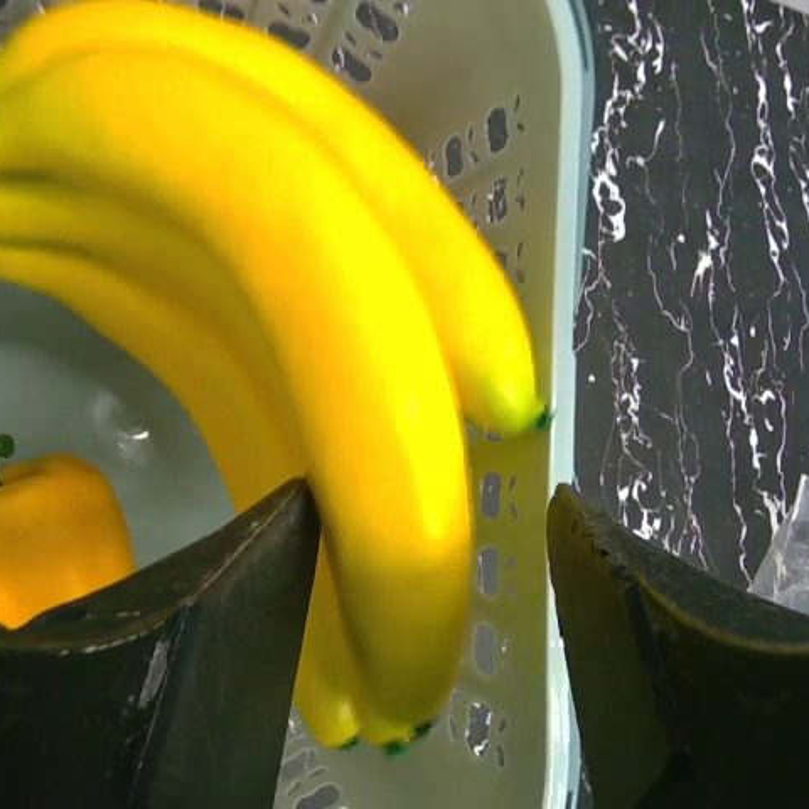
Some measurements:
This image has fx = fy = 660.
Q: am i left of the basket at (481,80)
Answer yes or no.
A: yes
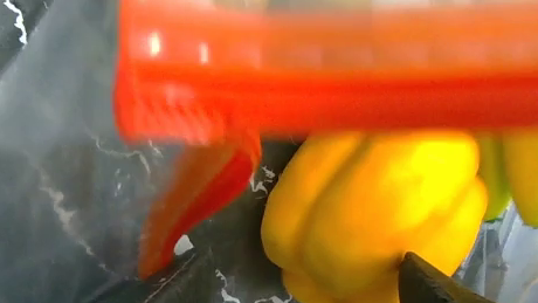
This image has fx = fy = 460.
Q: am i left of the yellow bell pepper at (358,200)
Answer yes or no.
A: yes
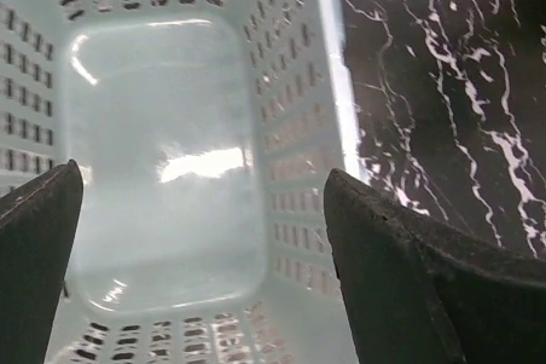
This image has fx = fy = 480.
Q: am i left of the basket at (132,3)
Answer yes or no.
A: no
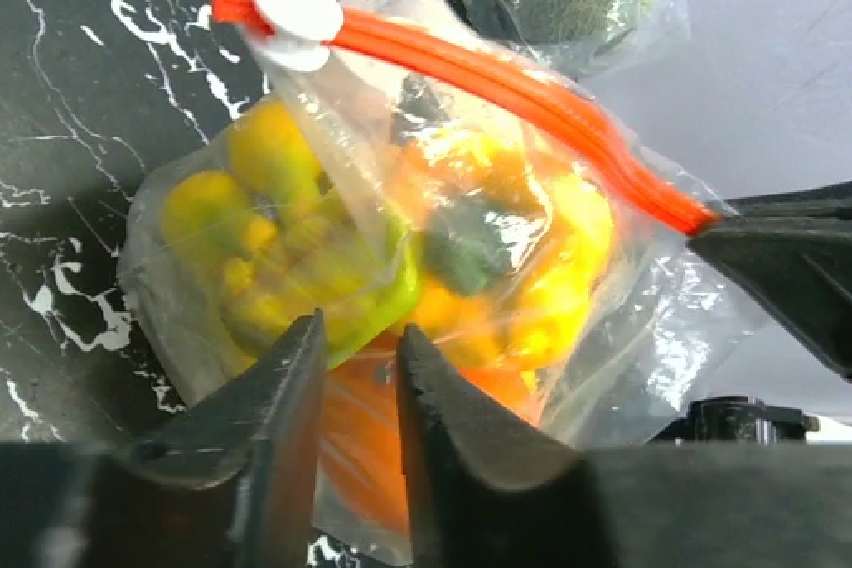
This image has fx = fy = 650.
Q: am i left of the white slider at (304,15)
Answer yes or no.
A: no
